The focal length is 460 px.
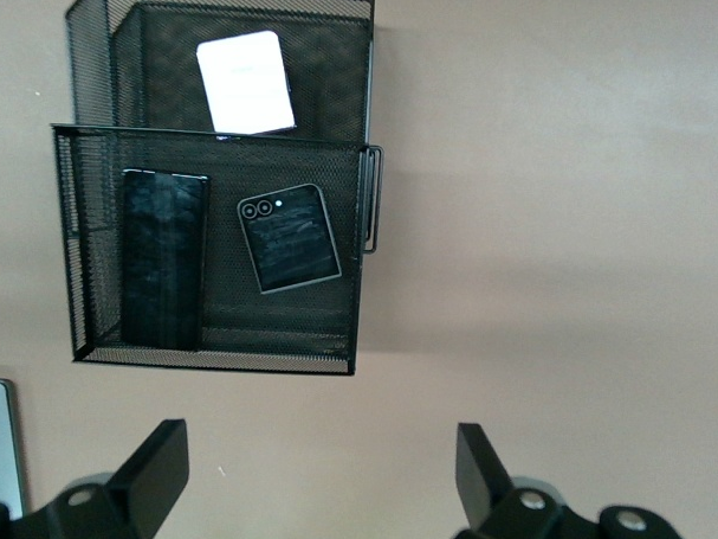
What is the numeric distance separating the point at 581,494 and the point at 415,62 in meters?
0.583

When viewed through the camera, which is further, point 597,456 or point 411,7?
point 597,456

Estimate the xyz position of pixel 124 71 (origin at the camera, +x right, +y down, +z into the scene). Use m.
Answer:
(-0.236, -0.199, 0.455)

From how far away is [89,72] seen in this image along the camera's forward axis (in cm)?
38.6

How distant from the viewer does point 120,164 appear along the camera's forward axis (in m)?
0.408

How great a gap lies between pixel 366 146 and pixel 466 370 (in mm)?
320

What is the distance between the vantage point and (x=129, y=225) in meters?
0.402

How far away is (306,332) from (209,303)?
4.79 inches

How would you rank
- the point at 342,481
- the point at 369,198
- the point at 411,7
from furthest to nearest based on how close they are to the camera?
the point at 342,481, the point at 411,7, the point at 369,198

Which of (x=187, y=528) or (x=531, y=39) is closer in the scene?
(x=531, y=39)

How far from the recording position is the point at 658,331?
22.03 inches

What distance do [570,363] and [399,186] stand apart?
305 millimetres

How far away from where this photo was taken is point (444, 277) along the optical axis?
538 mm

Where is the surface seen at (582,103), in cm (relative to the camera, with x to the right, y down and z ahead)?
(24.6, -18.2, 50.0)

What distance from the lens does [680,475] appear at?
0.604 meters

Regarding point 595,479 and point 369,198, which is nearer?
point 369,198

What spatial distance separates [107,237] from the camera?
42.9cm

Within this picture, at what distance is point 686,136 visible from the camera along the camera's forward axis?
51.0cm

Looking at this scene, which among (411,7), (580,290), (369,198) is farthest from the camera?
(580,290)

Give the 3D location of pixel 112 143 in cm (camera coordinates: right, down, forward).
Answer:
(-21.1, -10.8, 38.8)

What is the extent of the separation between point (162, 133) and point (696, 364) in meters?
0.657

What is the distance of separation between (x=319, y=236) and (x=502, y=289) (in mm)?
261

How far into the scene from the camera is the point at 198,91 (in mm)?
484
